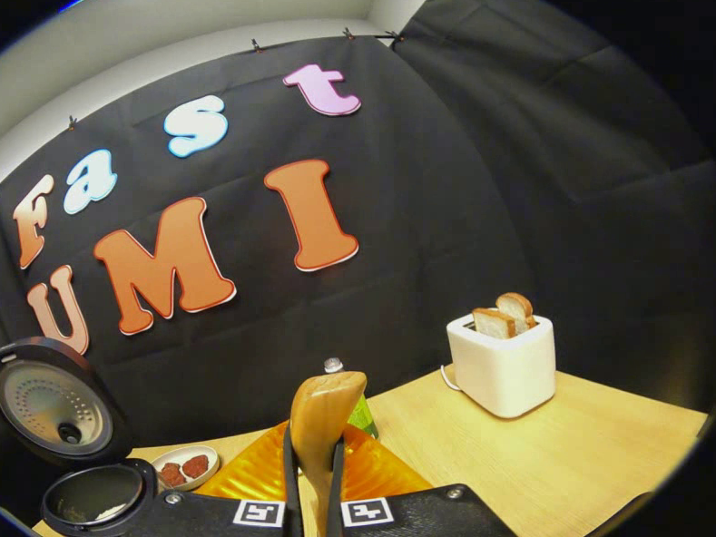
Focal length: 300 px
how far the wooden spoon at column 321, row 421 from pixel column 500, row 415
about 17.3 in

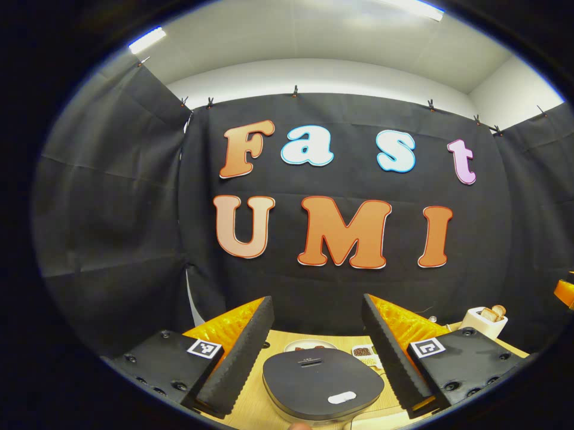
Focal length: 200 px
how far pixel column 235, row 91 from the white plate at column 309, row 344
about 62.8 in

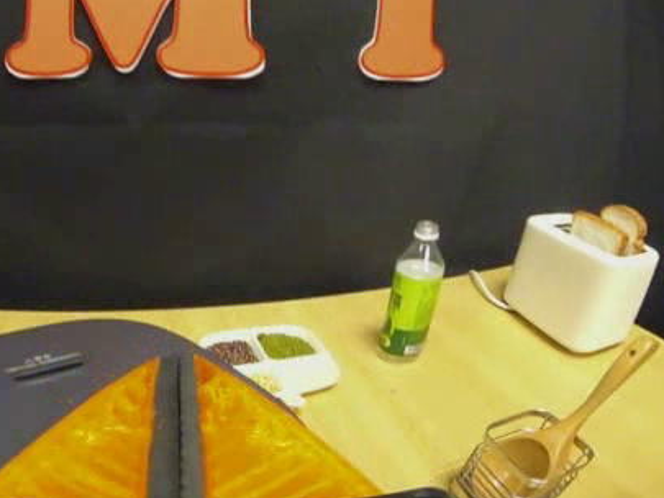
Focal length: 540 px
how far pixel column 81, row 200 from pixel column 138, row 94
about 7.8 in

